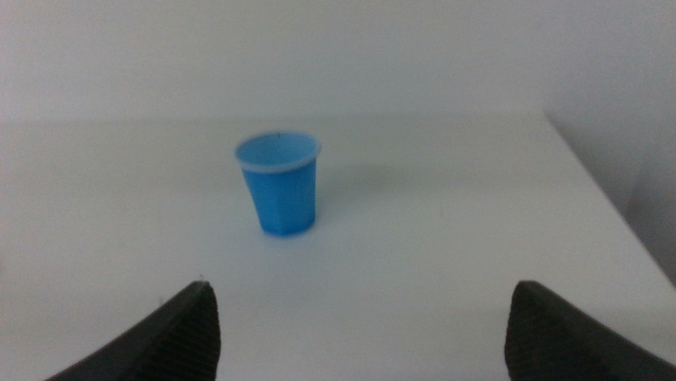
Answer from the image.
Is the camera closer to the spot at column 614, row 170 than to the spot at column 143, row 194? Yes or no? no
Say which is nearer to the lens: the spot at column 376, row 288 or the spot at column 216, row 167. spot at column 376, row 288
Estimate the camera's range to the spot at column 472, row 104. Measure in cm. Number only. 62.7
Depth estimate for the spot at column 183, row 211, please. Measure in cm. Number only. 45.6
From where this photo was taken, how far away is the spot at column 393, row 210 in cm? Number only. 44.1
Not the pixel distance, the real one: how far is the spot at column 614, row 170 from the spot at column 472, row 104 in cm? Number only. 22.5
